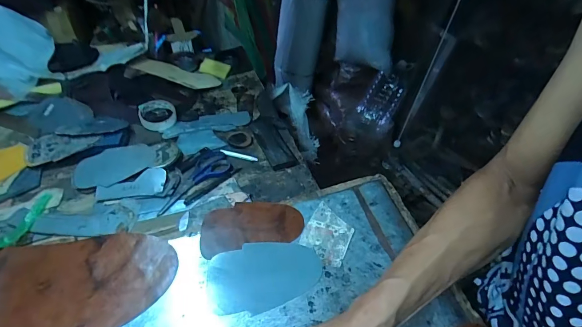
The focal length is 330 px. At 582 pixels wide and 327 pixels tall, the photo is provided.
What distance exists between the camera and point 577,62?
10.08 inches

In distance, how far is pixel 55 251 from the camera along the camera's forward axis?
513 millimetres

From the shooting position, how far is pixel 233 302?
452 millimetres

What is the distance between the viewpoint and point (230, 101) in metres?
0.90

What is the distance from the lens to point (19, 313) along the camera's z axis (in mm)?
448

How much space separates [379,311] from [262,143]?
0.46 m

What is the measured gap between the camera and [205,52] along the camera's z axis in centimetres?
104.5

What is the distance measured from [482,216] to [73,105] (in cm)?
90.3

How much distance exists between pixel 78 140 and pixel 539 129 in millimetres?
808

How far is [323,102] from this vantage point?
2148 mm

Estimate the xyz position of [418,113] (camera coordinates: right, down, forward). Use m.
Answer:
(0.677, -0.263, 1.734)

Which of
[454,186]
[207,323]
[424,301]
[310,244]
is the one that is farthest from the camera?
[454,186]

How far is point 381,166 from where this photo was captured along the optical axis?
5.744 ft

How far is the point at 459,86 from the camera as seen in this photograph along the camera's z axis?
1.60 metres

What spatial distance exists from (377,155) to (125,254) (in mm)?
1496

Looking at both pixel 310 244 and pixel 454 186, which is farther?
pixel 454 186

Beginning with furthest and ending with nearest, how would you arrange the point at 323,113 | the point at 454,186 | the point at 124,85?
1. the point at 323,113
2. the point at 454,186
3. the point at 124,85

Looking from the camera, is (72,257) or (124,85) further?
(124,85)

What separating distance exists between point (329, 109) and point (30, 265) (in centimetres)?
184.3

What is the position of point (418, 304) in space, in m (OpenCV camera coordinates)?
(0.132, 0.146, 0.339)

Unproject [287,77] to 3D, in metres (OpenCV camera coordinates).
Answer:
(-0.026, -0.580, 2.211)

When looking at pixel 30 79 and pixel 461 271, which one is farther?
pixel 30 79

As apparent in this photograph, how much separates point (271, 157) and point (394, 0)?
152.6 cm
